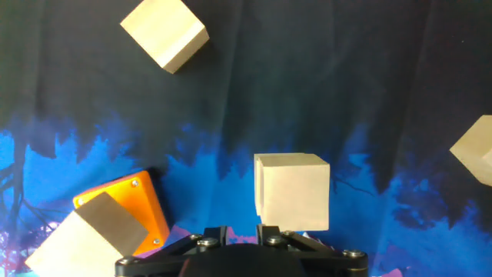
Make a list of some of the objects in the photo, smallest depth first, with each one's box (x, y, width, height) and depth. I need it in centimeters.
beige cube: [25, 192, 123, 85]; 27.0 cm
beige cube: [254, 153, 76, 78]; 30.4 cm
beige cube: [121, 0, 88, 74]; 34.6 cm
orange plastic box: [73, 171, 97, 84]; 35.4 cm

